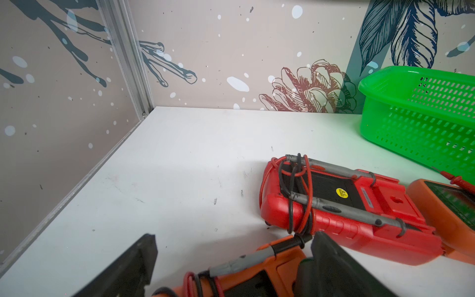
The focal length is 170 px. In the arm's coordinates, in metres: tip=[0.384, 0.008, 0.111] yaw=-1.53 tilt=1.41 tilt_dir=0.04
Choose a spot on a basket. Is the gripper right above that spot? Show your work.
Basket: at (418, 119)
Going straight down, the gripper lands at: (233, 280)
Error right in the picture ≈ 0.286 m
Error up in the picture ≈ 0.183 m
Picture right, in the arm's axes = (cos(yaw), sin(yaw)) = (cos(-1.53), sin(-1.53)) = (0.041, -0.999)
Picture up, in the arm's axes = (-sin(yaw), cos(yaw)) = (0.999, 0.041)
Move = error right * picture right + error up * picture up = 0.286 * (0.041, -0.999) + 0.183 * (0.999, 0.041) = (0.195, -0.278) m
Goal = tip + move = (0.384, 0.008) + (0.195, -0.278) = (0.579, -0.270) m
Length of the move = sqrt(0.195^2 + (-0.278)^2) = 0.340 m
Lined up (within 0.02 m)? 0.340 >= 0.02, so no
